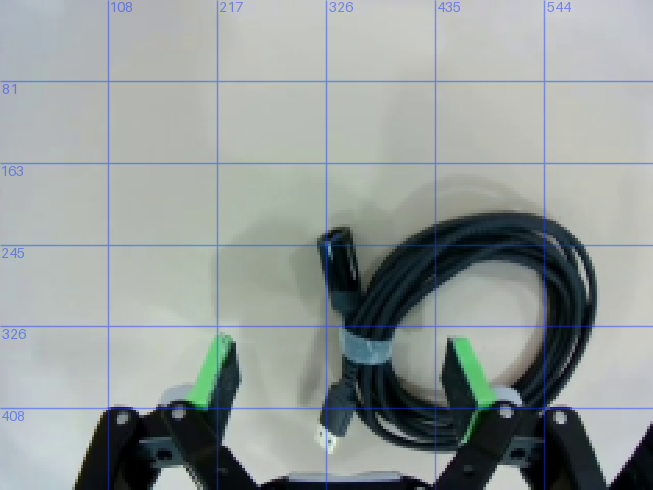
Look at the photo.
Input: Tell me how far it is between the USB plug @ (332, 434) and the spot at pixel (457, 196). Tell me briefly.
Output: Straight line: 117 millimetres.
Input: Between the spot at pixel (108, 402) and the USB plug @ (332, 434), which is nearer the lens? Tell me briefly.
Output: The USB plug @ (332, 434) is the nearer one.
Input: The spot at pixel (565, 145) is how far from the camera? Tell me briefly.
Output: 139 millimetres, roughly.
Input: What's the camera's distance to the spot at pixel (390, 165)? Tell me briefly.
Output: Approximately 143 millimetres.
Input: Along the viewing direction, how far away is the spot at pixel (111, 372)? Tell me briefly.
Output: Close to 169 millimetres.
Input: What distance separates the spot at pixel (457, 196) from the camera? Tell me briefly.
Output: Looks like 146 millimetres.
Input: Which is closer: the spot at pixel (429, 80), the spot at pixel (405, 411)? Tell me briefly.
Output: I'd say the spot at pixel (429, 80).
